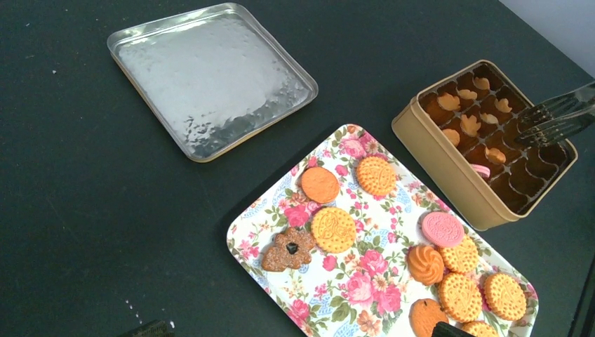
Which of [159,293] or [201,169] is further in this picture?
[201,169]

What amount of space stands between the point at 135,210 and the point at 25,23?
254 mm

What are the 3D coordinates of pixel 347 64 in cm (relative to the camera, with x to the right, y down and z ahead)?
(6.7, -15.2, 43.4)

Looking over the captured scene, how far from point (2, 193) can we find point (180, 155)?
5.79 inches

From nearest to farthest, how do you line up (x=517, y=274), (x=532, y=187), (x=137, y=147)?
(x=137, y=147), (x=517, y=274), (x=532, y=187)

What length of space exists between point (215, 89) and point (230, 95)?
1.8cm

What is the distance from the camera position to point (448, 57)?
0.50 m

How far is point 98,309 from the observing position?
242 millimetres

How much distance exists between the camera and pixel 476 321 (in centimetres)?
30.7

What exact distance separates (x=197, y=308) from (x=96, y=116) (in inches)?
8.50

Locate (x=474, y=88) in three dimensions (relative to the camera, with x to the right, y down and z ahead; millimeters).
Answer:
(238, -113, 414)

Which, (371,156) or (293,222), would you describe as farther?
(371,156)

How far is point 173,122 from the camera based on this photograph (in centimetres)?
32.5

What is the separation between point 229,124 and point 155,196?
108 millimetres

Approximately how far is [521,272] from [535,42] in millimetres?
490

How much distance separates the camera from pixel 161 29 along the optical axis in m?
0.37

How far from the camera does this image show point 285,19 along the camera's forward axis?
17.39 inches

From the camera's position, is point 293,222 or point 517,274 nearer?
point 293,222

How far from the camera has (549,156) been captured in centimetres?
39.9

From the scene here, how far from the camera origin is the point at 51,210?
0.861ft

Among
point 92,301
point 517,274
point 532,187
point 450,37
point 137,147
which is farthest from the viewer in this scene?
point 450,37

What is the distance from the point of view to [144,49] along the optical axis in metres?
0.35

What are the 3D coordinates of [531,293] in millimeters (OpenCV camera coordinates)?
(255, 135, 333)
